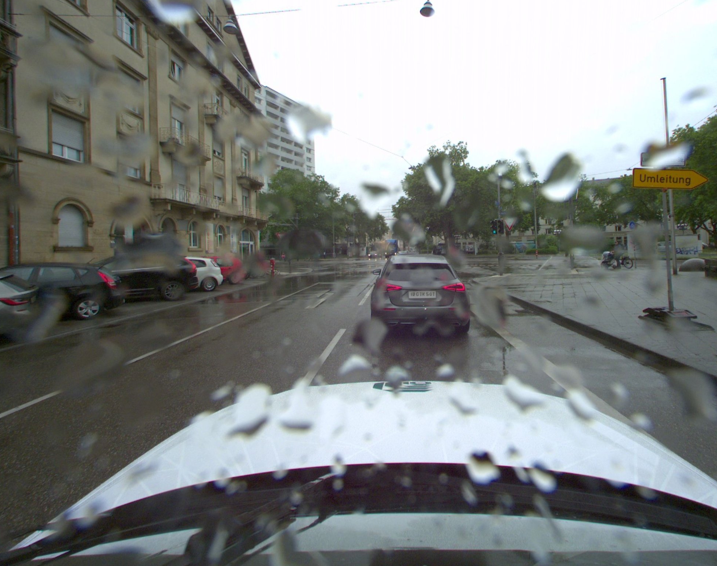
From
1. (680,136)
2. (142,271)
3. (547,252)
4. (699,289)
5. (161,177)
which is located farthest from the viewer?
(547,252)

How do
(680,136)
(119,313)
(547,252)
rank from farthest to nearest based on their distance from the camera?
1. (547,252)
2. (119,313)
3. (680,136)

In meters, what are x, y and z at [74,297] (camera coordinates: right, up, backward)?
(-7.22, -0.29, -10.17)

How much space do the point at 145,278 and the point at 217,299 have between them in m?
3.63

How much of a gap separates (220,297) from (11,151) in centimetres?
923

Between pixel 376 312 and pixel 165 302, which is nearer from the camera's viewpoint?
pixel 376 312

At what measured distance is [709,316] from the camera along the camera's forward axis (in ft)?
19.0

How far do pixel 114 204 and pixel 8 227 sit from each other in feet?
16.6

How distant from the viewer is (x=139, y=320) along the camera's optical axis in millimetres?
10156

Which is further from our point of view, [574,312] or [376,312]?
[574,312]

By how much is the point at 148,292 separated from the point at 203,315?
10.7ft

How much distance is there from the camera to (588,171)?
5971 mm

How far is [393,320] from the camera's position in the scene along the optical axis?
5.89 meters

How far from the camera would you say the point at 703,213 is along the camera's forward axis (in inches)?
1968

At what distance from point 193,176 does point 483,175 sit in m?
44.9

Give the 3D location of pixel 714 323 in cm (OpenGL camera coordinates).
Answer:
(591, -67, -538)

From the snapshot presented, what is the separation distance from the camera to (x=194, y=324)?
560 inches

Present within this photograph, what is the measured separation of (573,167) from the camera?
608 centimetres

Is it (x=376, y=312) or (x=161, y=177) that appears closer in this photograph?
(x=376, y=312)

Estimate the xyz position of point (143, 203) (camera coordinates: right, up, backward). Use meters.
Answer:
(-11.77, 4.50, -20.99)

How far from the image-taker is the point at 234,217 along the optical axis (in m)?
31.0

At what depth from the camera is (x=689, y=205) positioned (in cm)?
4500

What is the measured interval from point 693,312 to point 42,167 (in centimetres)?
2148
